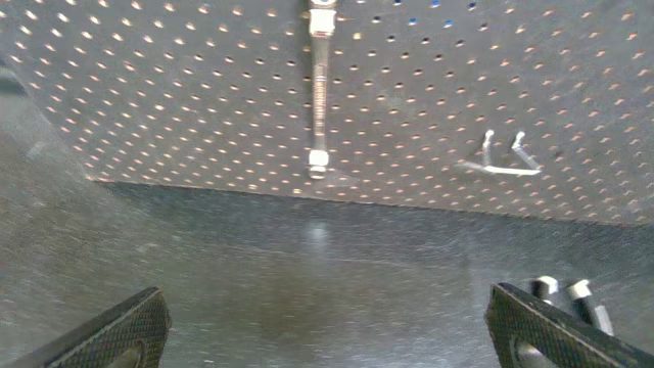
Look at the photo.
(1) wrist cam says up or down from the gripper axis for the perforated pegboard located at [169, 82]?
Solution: up
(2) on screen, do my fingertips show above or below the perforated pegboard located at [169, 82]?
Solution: below
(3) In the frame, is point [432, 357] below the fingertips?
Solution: yes
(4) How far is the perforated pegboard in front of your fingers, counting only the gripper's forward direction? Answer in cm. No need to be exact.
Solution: 23
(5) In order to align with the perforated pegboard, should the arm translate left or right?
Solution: left
